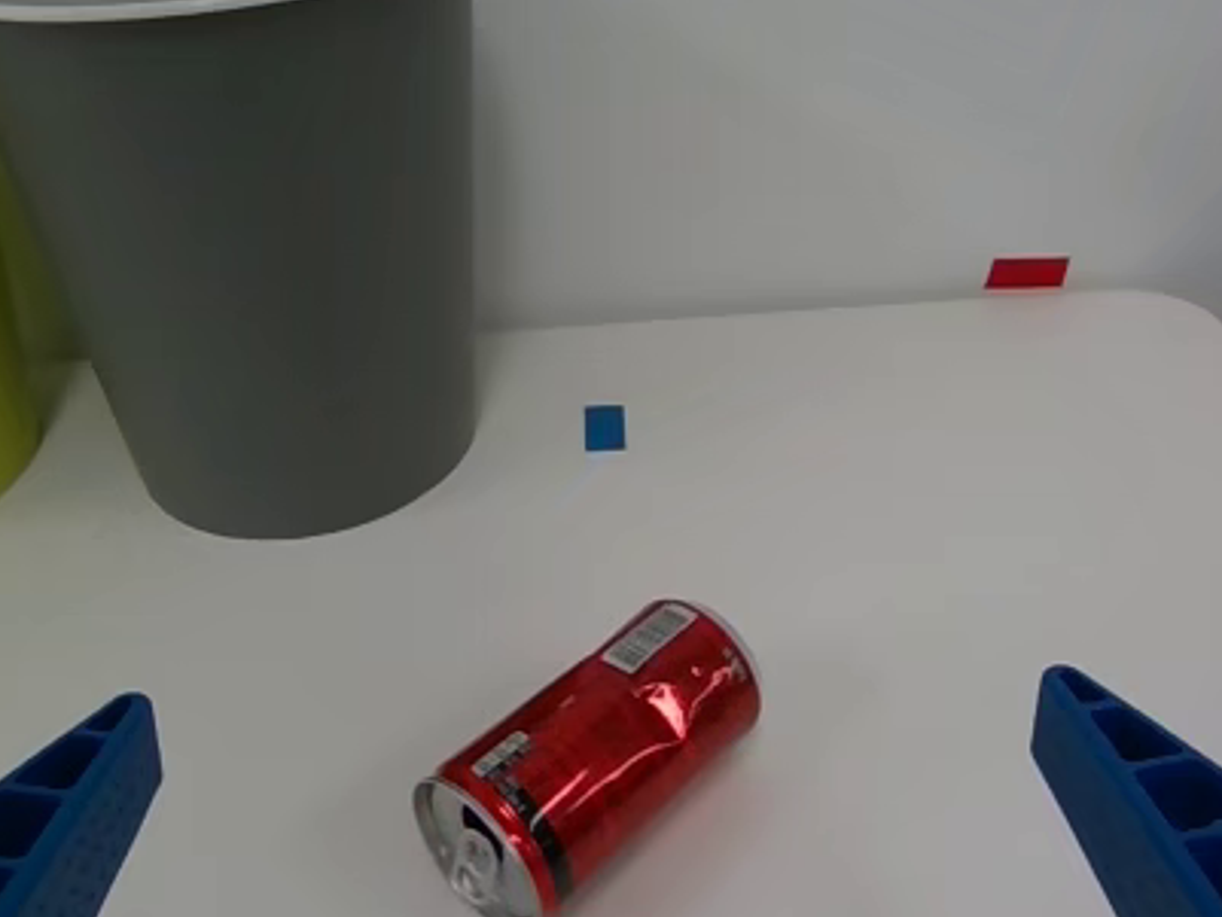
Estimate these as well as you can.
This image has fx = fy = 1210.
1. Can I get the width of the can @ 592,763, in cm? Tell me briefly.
A grasp on the can @ 592,763 requires a jaw opening of about 4.9 centimeters.
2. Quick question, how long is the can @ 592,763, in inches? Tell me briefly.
The longest side of the can @ 592,763 is approximately 4.4 inches.
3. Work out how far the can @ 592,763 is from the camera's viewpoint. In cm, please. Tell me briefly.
From the viewpoint of this photo, the can @ 592,763 is 33.9 centimeters away.
